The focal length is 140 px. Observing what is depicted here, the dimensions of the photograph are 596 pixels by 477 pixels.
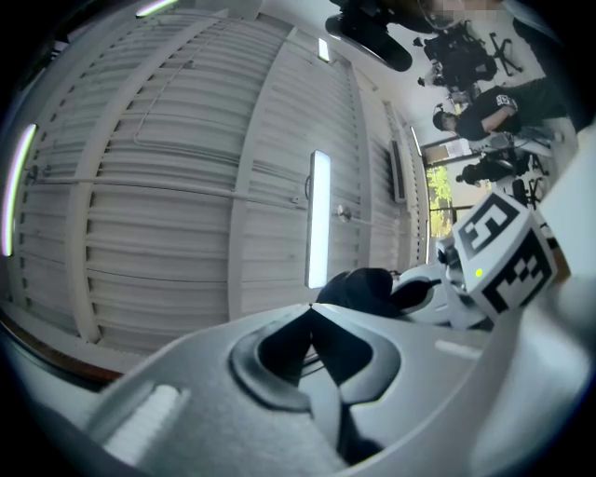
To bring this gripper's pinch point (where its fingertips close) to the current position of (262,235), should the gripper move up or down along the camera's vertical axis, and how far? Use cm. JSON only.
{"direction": "up", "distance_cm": 7.4}

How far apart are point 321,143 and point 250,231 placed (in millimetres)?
1332

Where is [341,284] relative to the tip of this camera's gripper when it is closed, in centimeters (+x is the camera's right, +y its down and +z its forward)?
(2.8, -0.8, 1.9)

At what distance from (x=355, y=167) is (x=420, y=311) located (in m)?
2.132

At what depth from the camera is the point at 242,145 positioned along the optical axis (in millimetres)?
1047

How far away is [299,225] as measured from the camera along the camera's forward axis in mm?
1333

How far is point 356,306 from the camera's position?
0.120m

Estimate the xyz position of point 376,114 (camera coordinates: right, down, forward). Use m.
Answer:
(1.624, -2.769, 2.334)

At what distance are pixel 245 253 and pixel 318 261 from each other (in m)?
0.579

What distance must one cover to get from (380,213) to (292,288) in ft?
5.854

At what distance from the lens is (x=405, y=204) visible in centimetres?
228.2

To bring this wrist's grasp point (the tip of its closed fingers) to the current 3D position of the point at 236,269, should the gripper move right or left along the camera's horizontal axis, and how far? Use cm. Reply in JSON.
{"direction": "left", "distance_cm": 46.3}

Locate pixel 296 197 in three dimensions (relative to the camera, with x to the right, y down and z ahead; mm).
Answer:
(-70, -383, 1323)

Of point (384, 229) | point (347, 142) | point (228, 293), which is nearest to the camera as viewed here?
point (228, 293)

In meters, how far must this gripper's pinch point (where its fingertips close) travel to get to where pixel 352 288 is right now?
0.042

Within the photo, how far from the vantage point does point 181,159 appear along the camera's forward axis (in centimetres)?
80.1

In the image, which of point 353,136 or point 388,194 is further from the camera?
point 388,194

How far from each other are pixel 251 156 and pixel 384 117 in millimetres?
3721

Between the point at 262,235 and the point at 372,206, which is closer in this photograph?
the point at 262,235

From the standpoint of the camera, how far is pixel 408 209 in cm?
215.8

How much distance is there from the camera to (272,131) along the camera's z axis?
1.178 metres

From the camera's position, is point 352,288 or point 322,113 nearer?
point 352,288

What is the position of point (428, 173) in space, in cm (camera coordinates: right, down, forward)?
(395.9, -203.5, 336.8)

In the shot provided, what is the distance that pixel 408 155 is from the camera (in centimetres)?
328.1

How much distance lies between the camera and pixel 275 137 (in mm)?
1194

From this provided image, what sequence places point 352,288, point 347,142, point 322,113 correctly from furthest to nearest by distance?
1. point 347,142
2. point 322,113
3. point 352,288

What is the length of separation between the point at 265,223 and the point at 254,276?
1.486ft
